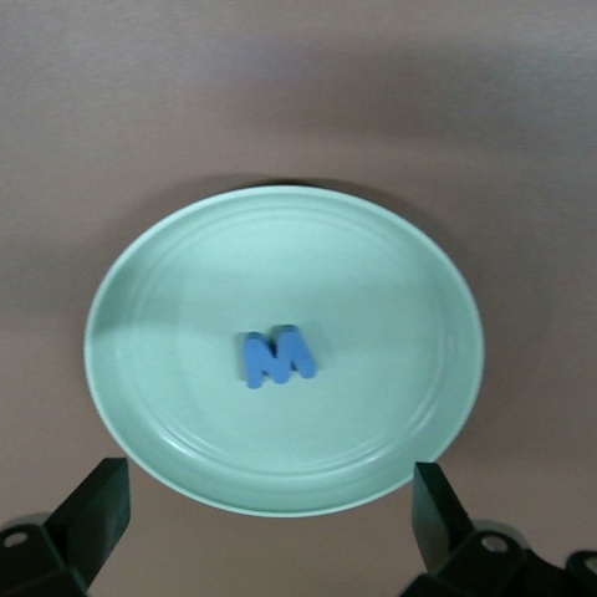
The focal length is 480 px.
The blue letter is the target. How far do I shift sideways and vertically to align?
0.004 m to the right, 0.027 m up

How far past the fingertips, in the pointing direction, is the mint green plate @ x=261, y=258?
0.082 m

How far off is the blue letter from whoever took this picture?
0.256 m

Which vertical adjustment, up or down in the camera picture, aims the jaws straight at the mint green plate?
up

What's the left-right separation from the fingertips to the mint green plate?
0.010 m to the left

